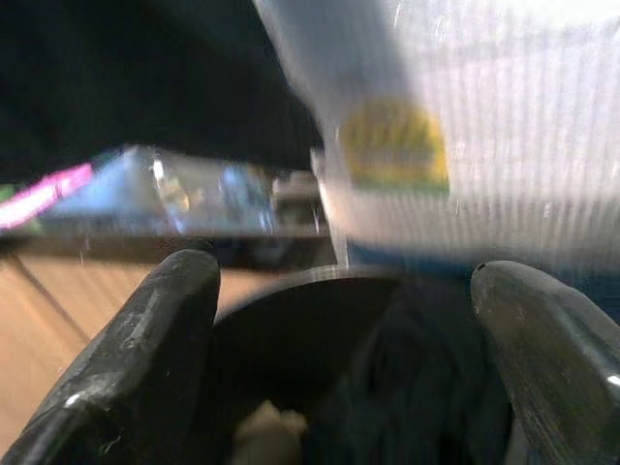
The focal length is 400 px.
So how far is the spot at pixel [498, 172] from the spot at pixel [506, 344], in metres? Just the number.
0.202
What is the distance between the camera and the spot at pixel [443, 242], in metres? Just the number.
0.323
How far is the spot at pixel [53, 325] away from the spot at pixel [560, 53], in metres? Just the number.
1.218
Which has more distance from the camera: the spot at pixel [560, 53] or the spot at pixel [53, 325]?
spot at pixel [53, 325]
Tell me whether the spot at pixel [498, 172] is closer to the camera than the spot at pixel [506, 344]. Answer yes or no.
no
